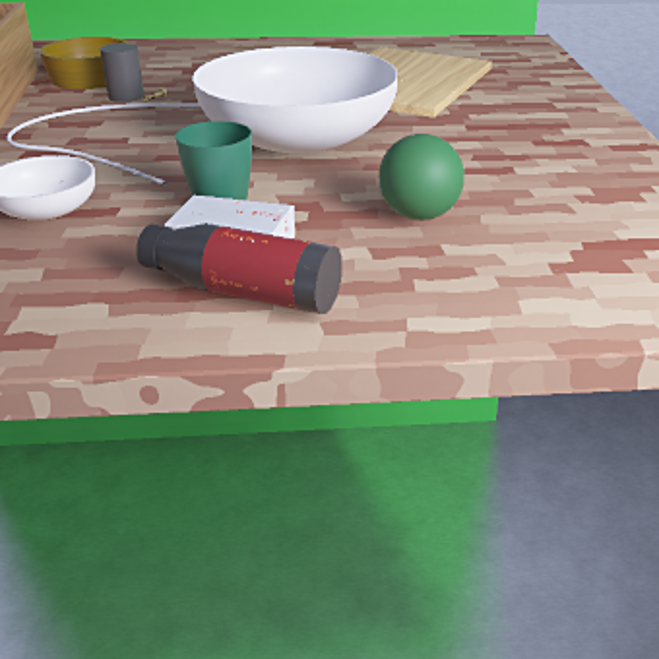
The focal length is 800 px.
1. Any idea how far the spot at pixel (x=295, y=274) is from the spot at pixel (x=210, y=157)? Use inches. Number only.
6.3
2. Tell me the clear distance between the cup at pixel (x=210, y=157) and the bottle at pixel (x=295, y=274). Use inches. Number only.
2.9
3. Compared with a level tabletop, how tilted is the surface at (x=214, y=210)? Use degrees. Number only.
0
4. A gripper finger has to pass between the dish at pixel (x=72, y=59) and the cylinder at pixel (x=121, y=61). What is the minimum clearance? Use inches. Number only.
0.9
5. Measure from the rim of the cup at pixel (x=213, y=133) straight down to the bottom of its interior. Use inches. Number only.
2.3
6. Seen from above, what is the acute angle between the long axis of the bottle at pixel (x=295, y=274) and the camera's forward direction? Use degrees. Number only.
66
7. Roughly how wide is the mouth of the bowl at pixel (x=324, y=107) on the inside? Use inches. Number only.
7.4
